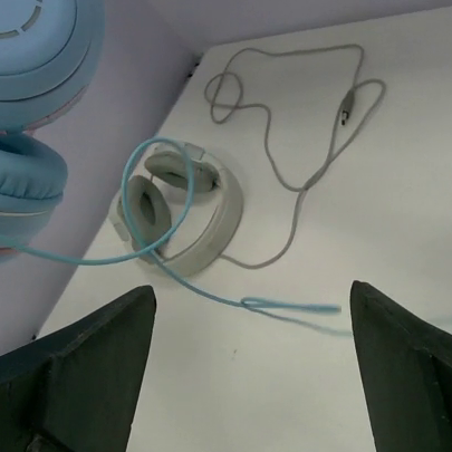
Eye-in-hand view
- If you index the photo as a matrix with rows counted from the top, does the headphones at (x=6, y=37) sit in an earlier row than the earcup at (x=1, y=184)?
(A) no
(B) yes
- (B) yes
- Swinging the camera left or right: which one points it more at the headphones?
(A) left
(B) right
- (A) left
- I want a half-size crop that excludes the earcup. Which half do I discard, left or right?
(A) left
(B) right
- (A) left
